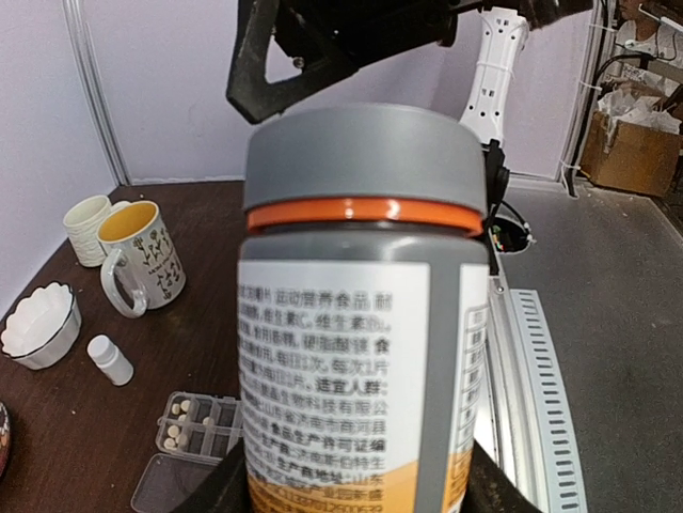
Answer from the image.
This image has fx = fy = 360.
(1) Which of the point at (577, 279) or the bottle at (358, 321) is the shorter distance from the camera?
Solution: bottle at (358, 321)
